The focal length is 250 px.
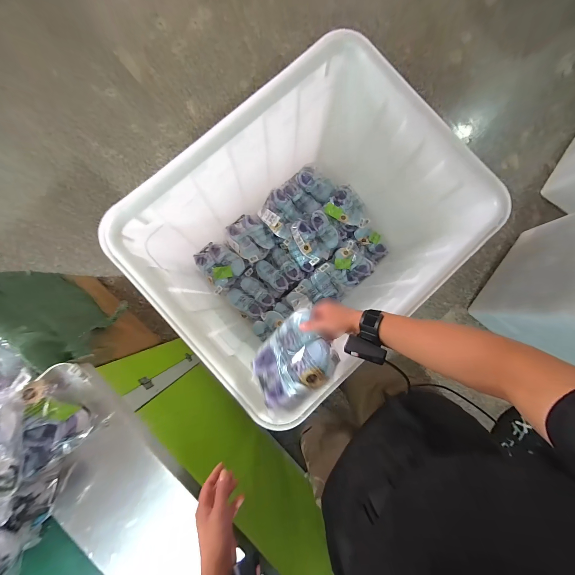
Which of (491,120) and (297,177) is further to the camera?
(491,120)

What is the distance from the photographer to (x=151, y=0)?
1372 mm

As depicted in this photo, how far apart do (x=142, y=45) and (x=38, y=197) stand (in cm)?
101.7

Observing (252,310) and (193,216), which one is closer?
(193,216)

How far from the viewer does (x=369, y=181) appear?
1092 mm

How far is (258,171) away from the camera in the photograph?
3.127 feet

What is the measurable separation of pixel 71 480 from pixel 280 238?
1.02 m

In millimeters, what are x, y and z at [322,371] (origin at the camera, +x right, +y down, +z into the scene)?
(71, 171, 499)

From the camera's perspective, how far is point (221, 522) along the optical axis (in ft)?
1.30

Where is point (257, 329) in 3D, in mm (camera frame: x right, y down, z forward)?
(-140, 194, 1134)

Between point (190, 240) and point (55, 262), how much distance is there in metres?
0.85

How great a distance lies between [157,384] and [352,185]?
1.15 metres

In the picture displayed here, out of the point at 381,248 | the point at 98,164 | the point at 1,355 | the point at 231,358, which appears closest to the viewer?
the point at 231,358

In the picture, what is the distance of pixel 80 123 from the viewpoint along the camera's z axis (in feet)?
4.37

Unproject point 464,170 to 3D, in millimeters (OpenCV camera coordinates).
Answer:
(527, -349, 732)

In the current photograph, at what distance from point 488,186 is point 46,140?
2033 millimetres

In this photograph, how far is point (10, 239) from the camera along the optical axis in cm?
126.9

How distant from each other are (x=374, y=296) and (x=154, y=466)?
112.7 cm

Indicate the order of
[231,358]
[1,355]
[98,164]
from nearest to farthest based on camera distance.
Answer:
[231,358] < [1,355] < [98,164]

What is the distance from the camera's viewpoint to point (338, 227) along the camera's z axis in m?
1.23

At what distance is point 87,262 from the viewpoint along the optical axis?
1230 mm

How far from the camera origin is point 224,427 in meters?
0.90

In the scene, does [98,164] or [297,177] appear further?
[98,164]
